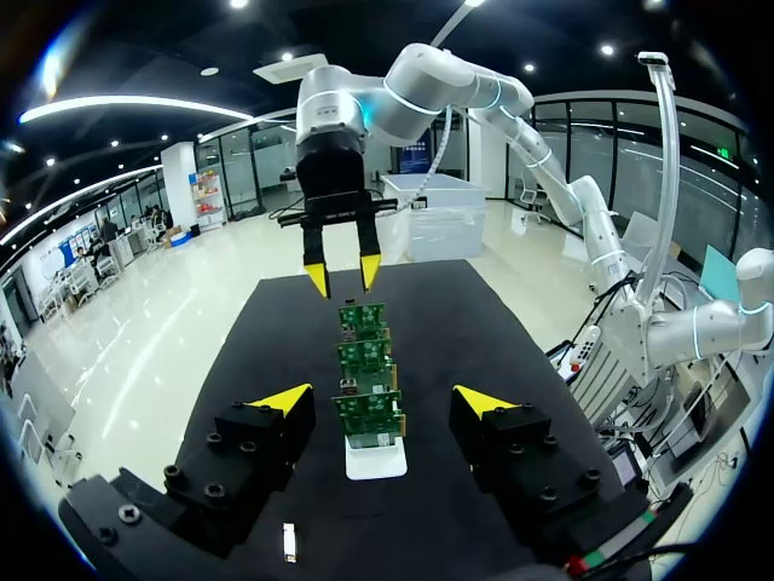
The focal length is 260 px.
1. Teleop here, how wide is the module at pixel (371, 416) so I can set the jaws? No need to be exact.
Around 7 cm, I'd say.
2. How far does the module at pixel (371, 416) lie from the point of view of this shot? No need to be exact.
24 cm, roughly.
